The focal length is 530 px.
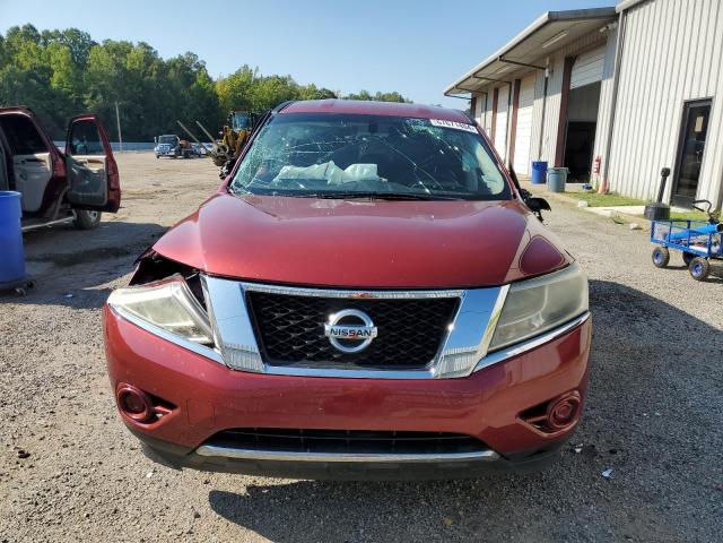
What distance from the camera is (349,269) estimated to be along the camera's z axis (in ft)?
6.34

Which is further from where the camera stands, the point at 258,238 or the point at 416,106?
the point at 416,106

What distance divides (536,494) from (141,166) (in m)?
33.0

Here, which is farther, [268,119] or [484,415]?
[268,119]

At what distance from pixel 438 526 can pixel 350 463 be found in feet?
2.15

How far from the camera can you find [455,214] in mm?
2562

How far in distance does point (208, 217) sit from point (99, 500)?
54.2 inches

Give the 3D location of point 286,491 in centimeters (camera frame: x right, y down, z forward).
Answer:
(-35, 102, 245)

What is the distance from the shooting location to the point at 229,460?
1.93m

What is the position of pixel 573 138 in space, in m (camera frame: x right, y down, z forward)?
(8.92, -5.59, 22.17)

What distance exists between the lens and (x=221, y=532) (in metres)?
2.21

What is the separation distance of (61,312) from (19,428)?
2.29 meters

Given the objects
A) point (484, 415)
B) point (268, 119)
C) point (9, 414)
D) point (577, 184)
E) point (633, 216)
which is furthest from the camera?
point (577, 184)

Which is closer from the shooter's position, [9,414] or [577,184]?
[9,414]

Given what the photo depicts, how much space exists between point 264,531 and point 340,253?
4.01ft

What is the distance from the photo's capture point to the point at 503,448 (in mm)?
1937

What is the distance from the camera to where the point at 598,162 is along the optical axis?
51.9ft

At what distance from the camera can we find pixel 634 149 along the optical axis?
13.8 m

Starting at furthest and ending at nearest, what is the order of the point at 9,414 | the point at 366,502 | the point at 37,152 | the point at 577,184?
the point at 577,184
the point at 37,152
the point at 9,414
the point at 366,502

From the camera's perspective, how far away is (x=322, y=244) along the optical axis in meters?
2.08

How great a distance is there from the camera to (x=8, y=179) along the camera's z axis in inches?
323

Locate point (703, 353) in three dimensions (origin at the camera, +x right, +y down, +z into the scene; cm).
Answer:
(267, 64, 411)

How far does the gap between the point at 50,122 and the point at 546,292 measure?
300 ft
